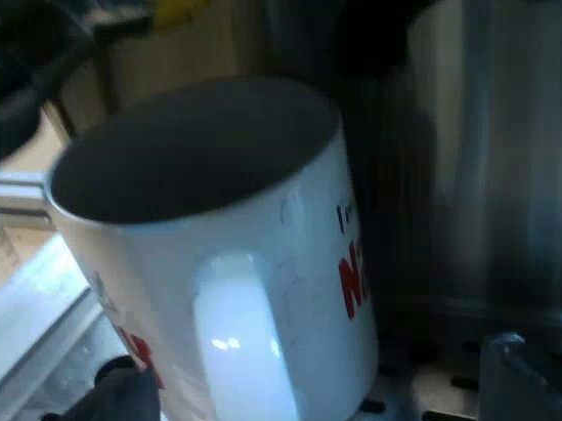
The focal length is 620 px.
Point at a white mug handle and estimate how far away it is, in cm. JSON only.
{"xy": [258, 417], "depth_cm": 12.1}
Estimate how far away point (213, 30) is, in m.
0.193
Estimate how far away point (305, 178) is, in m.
0.150
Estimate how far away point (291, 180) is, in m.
0.147
